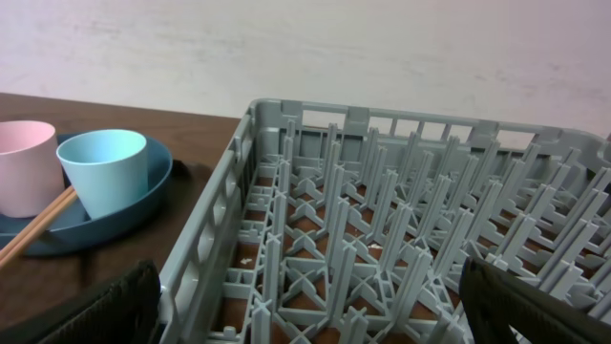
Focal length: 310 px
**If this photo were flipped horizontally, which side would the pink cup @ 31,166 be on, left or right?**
right

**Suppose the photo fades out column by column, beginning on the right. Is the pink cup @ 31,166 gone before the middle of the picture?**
no

